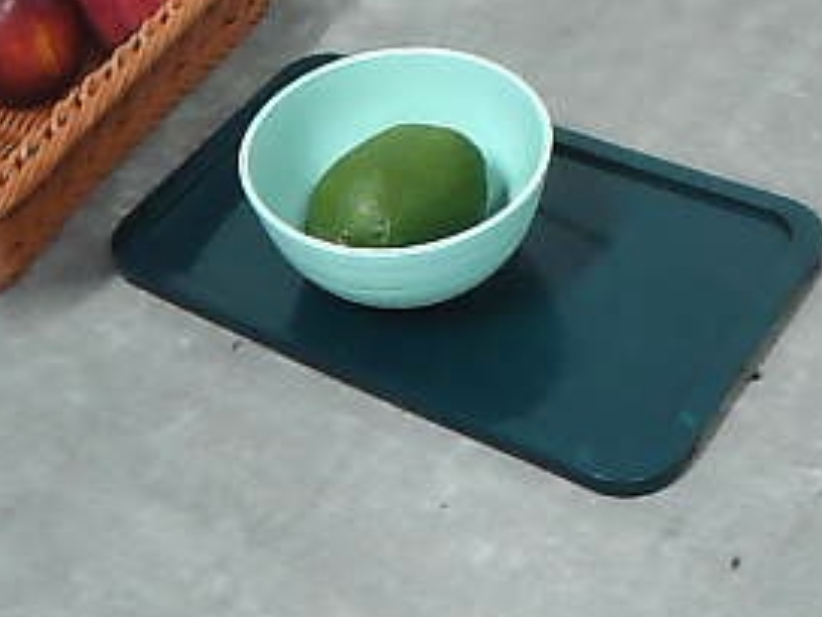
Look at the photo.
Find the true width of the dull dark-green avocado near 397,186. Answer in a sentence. The estimated width of the dull dark-green avocado near 397,186 is 6.7 centimeters.
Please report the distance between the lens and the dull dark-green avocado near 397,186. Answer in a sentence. From the viewpoint of this photo, the dull dark-green avocado near 397,186 is 51.6 centimeters away.
